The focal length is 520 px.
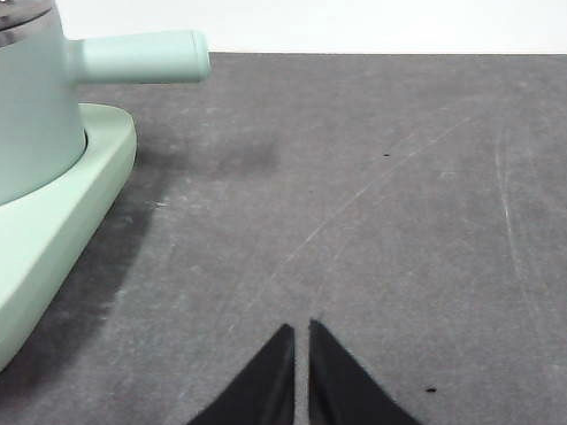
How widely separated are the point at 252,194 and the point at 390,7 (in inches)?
15.41

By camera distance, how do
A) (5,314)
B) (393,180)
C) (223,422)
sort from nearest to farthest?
(223,422) < (5,314) < (393,180)

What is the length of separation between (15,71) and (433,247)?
260 mm

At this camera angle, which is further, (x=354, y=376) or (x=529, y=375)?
(x=529, y=375)

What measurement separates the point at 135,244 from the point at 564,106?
0.453 metres

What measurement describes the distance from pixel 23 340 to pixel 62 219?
0.208 ft

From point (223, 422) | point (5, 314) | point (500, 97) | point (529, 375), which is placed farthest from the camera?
point (500, 97)

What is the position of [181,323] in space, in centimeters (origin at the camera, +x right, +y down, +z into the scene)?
(-5.6, 6.1, 28.5)

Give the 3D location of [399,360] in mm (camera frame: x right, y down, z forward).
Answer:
(59, 75, 261)

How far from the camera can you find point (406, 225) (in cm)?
35.9

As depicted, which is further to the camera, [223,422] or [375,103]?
[375,103]

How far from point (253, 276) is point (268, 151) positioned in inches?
6.64

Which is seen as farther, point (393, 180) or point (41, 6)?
point (393, 180)

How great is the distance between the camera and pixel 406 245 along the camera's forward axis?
0.340 metres

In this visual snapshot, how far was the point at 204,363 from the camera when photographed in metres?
0.262

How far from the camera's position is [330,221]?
36.5 centimetres

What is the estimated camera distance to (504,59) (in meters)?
0.670

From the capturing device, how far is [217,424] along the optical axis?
7.9 centimetres

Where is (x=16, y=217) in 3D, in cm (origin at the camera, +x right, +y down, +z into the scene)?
(-13.8, 0.3, 27.4)

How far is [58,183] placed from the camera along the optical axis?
0.302 m

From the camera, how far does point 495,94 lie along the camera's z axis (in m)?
0.562

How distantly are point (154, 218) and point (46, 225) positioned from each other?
0.105 m

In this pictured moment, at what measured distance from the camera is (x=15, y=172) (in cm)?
28.2
